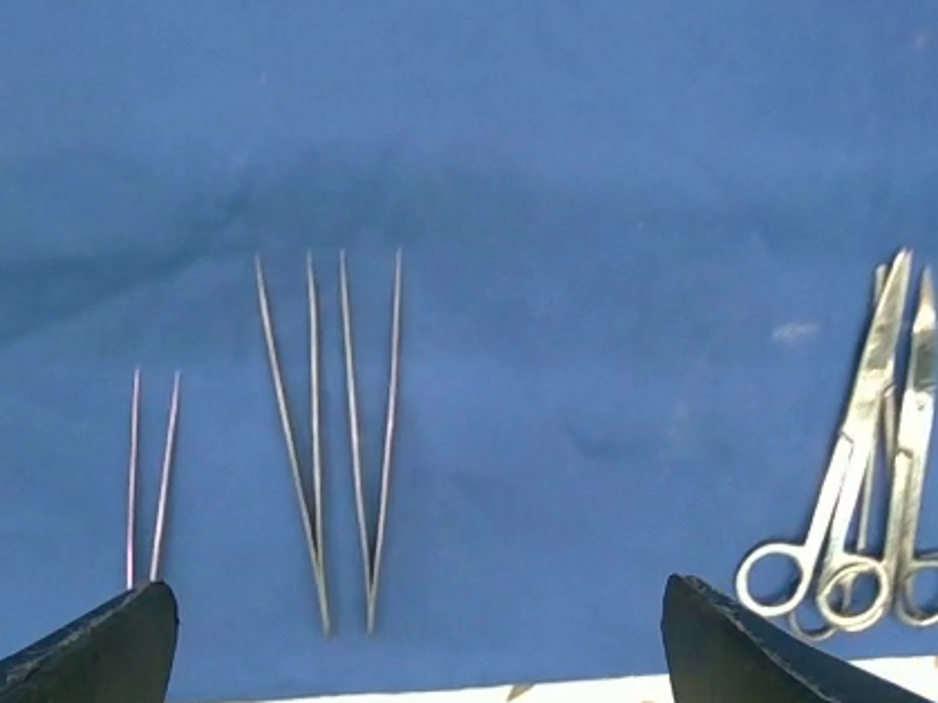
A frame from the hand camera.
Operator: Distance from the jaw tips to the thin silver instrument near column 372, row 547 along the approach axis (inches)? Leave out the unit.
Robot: 3.8
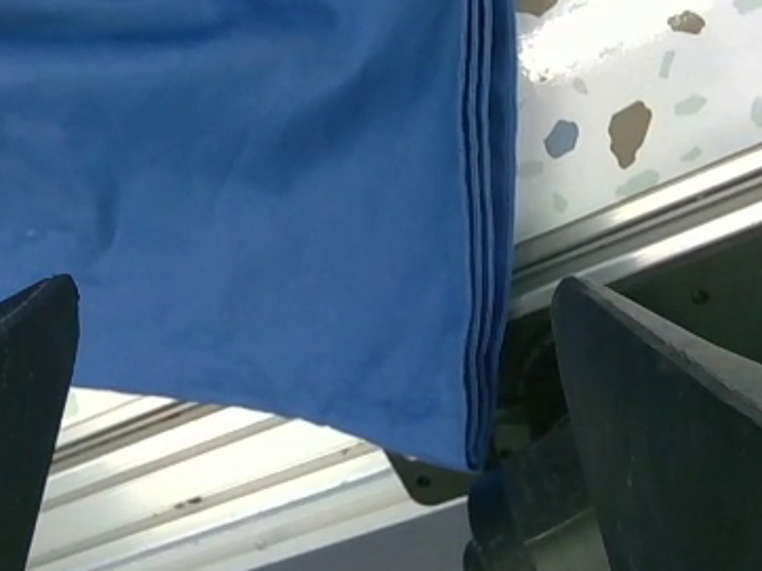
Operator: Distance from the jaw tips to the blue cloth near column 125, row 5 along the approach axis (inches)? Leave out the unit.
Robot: 7.2
